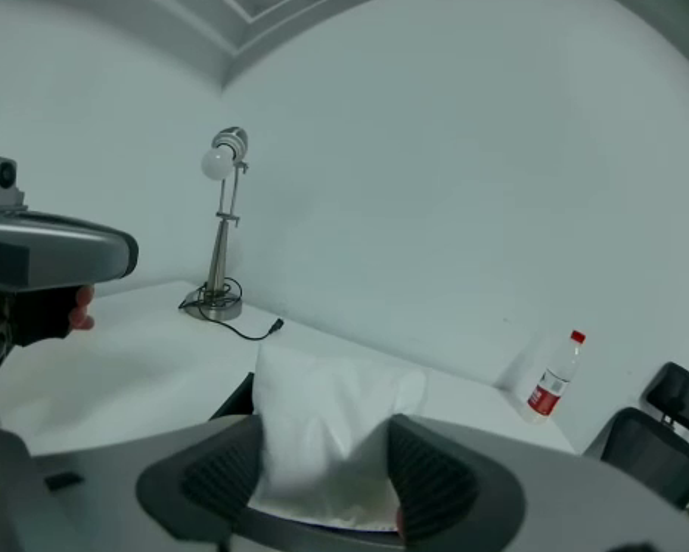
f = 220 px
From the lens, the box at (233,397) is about 15.6cm away.
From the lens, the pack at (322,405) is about 8.8cm away.
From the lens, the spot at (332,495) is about 7.1cm away.
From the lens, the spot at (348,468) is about 7.5cm away.
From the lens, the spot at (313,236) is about 59.0cm away.
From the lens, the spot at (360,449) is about 7.9cm away.
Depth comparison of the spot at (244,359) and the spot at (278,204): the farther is the spot at (278,204).
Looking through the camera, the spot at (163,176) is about 52.8cm away.
